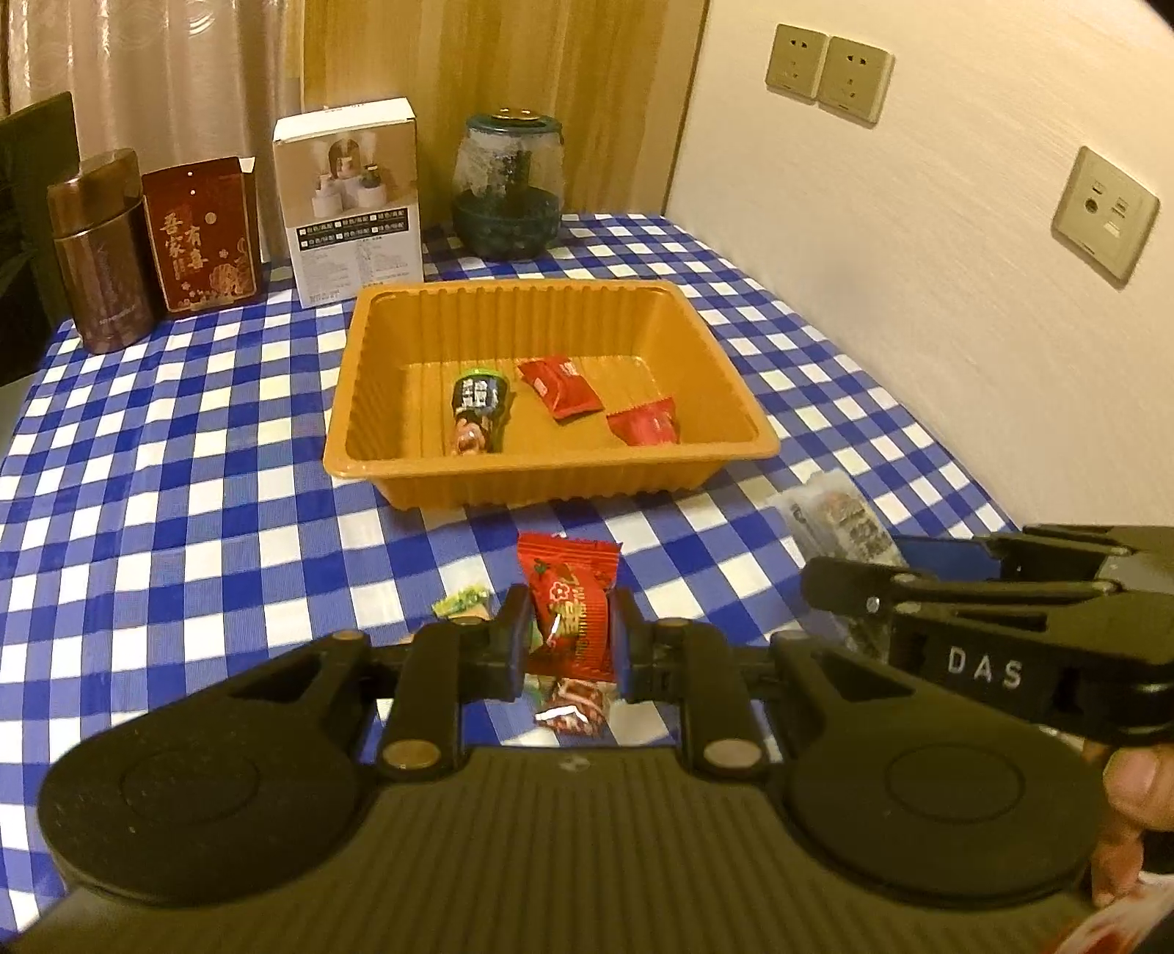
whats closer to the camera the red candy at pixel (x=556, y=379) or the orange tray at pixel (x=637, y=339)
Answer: The red candy is nearer.
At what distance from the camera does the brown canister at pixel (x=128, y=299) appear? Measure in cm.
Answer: The brown canister at pixel (x=128, y=299) sits about 39.5 cm away.
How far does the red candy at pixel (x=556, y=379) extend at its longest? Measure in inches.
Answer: 2.1 in.
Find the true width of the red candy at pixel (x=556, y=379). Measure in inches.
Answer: Approximately 1.4 in.
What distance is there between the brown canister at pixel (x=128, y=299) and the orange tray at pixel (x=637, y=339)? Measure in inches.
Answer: About 20.2 in.
